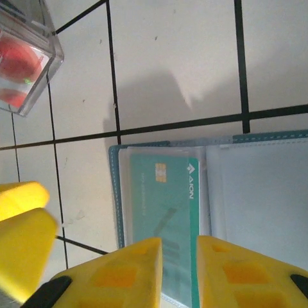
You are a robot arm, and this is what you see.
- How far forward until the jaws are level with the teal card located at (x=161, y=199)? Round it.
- Around 6 cm.
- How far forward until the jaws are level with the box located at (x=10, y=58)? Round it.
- Around 17 cm.
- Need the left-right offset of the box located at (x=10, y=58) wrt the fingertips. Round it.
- 15 cm left.
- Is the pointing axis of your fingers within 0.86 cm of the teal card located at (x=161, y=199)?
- Nope.
